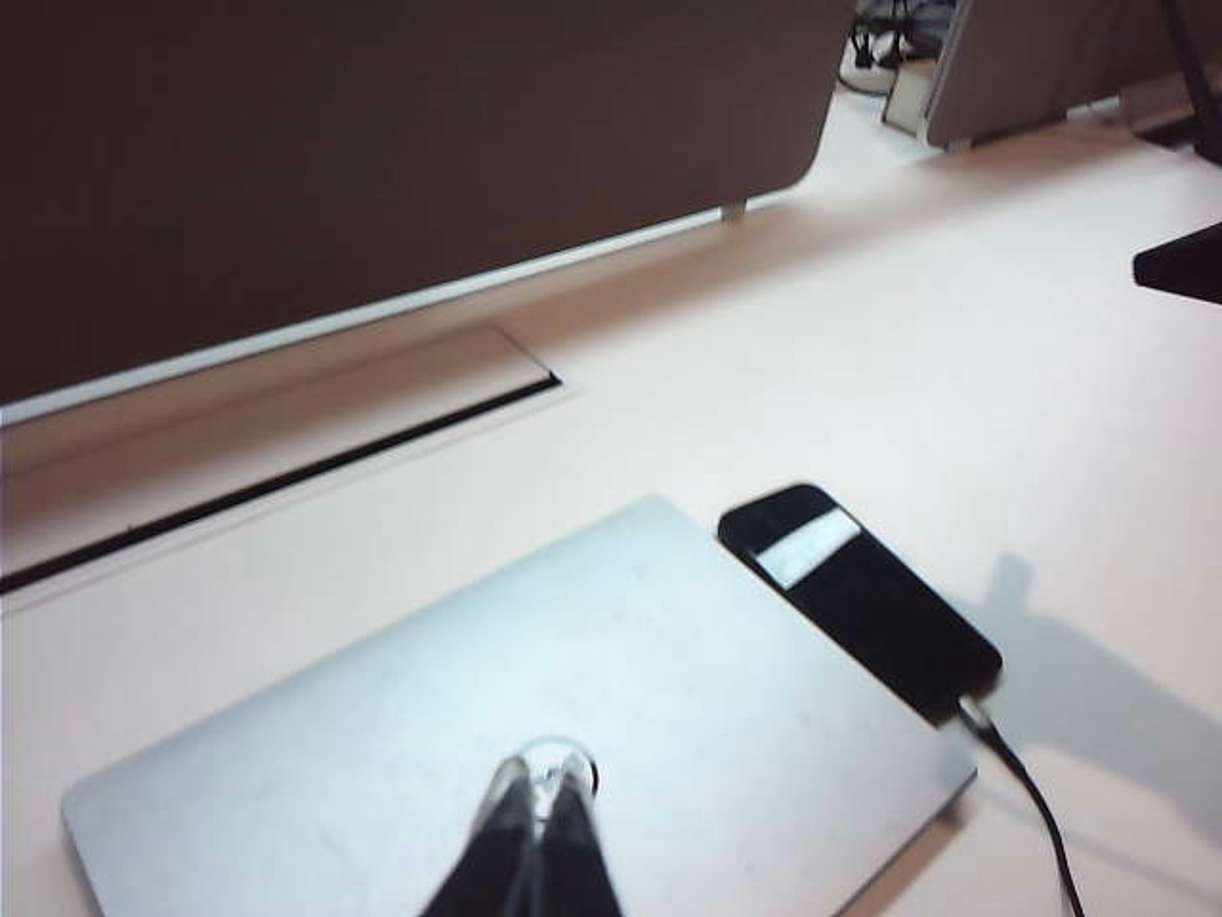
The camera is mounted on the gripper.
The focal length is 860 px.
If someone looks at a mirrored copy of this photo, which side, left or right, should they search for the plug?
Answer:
Left
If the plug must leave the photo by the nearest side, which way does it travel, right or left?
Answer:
Right
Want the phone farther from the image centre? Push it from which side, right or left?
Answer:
Left
